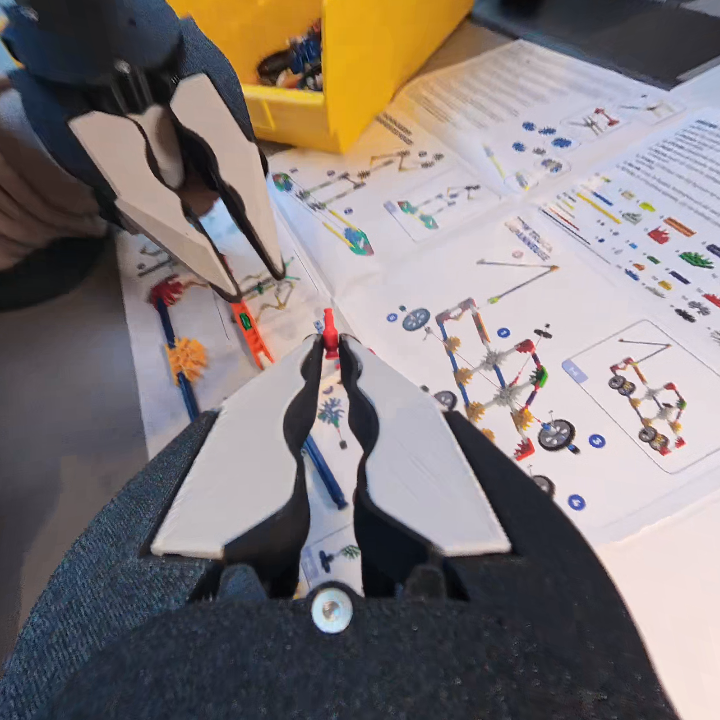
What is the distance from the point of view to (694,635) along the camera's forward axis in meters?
0.135

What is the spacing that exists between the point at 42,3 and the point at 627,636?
11.31 inches

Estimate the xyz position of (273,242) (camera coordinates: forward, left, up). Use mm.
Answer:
(175, 43, 56)

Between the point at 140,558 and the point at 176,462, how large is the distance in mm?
22

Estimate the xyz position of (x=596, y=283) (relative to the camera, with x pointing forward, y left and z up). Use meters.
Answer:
(0.219, -0.133, 0.043)

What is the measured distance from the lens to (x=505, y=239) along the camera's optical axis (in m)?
0.247

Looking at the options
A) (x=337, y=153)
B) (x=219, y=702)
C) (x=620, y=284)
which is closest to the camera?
(x=219, y=702)

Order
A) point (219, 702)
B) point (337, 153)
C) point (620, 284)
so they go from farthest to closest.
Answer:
point (337, 153), point (620, 284), point (219, 702)

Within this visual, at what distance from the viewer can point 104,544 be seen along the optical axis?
59 millimetres

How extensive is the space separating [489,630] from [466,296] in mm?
201

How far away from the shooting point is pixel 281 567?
71mm

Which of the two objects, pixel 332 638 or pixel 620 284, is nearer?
pixel 332 638

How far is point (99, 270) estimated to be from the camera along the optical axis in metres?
0.304

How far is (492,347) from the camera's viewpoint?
21.0 centimetres

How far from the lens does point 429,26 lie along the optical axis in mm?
360

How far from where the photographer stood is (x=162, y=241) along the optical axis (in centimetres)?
16.1

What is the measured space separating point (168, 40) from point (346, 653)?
242mm

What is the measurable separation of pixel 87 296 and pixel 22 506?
169mm

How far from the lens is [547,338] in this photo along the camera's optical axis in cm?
20.7

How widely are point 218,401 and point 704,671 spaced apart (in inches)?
9.47

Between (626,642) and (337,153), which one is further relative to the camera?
(337,153)

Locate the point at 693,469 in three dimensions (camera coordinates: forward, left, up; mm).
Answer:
(164, -141, -47)

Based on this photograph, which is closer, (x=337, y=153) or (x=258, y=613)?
(x=258, y=613)
